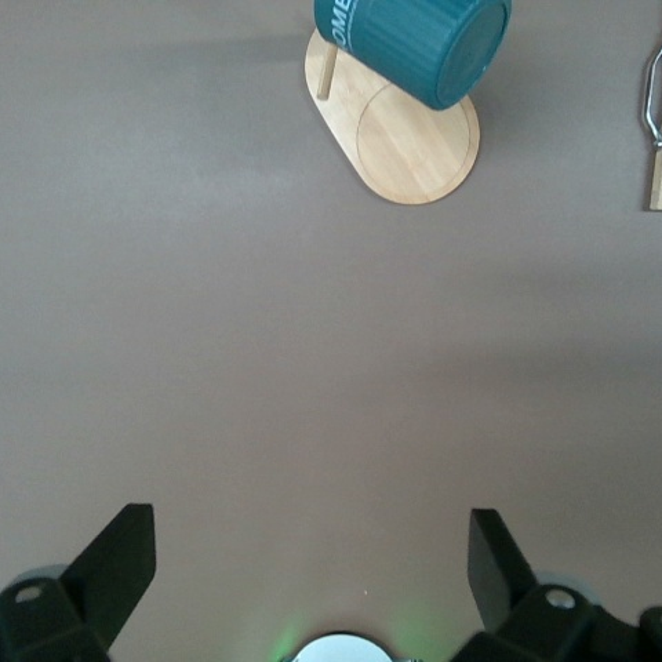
Question: Work out how the tool tip must move in its own frame to touch the small dark teal-green cup.
Answer: 58 mm to the right; 212 mm up; 154 mm forward

